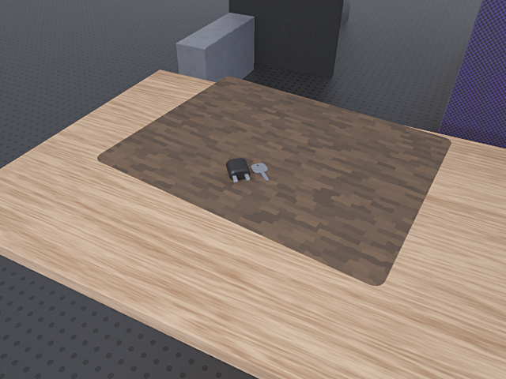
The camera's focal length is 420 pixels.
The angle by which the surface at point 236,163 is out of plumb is 89°.
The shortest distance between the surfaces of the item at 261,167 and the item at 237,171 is 1 centimeter.
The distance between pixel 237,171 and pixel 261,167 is 6 centimeters.
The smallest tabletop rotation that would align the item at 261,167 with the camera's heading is 21°.
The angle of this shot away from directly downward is 51°.
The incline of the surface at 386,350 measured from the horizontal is 0°.
